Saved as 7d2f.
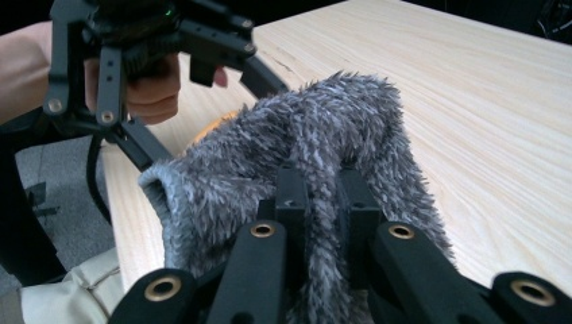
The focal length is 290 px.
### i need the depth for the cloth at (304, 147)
3.7 in

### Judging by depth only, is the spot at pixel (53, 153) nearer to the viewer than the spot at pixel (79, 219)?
No

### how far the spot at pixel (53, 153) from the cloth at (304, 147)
74.3 in

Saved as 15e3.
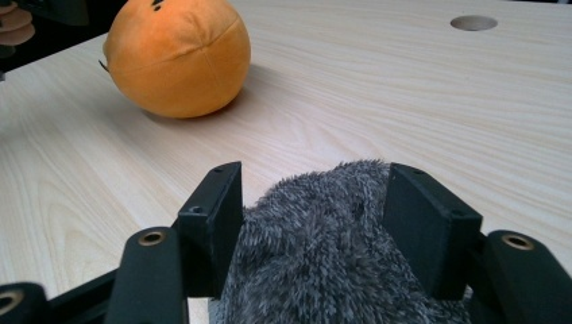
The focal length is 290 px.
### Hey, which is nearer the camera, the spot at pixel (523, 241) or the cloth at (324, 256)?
The spot at pixel (523, 241)

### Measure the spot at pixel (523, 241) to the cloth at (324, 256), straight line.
2.6 in

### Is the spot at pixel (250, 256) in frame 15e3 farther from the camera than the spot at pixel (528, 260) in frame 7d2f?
No

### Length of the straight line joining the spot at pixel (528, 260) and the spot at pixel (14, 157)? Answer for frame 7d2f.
20.2 in

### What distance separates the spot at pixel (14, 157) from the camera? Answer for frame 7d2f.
13.6 in

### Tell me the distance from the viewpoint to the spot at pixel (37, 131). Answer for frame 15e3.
12.5 in

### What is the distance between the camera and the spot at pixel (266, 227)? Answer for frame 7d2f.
2.7 in

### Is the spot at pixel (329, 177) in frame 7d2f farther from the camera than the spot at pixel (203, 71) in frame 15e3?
No

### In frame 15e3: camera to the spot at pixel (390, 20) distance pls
15.4 in

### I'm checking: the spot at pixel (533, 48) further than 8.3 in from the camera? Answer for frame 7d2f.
Yes

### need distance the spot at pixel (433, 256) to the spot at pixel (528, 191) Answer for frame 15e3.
5.8 in

